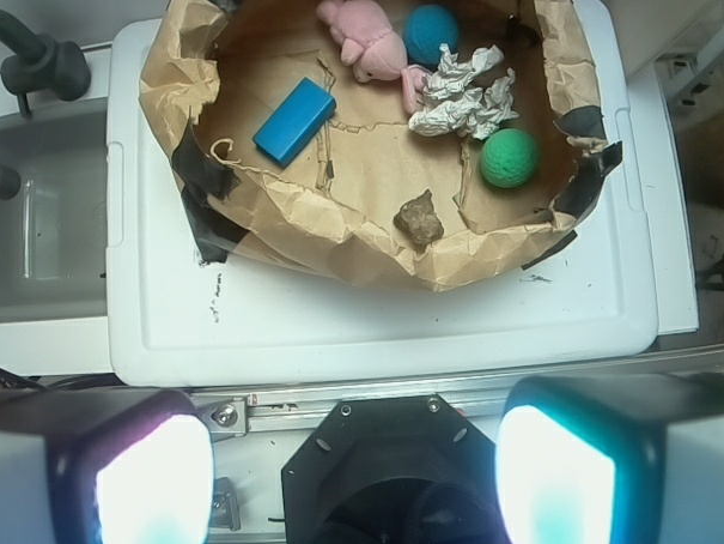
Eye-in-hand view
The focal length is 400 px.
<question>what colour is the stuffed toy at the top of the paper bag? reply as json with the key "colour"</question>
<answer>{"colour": "pink"}</answer>
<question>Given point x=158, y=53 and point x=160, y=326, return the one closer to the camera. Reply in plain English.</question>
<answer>Point x=158, y=53 sits closer.</answer>
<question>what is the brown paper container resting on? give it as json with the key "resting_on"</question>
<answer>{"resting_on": "white plastic lid"}</answer>
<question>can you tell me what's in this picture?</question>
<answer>a brown paper bag or liner with its top open sits on a white plastic lid, holding a few small things like a soft toy, balls, a block, crumpled paper and a brown lump, with part of a gripper at the bottom edge.</answer>
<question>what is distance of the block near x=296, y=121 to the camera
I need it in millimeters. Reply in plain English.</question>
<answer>Roughly 279 mm.</answer>
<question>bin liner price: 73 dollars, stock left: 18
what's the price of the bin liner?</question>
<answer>73 dollars</answer>
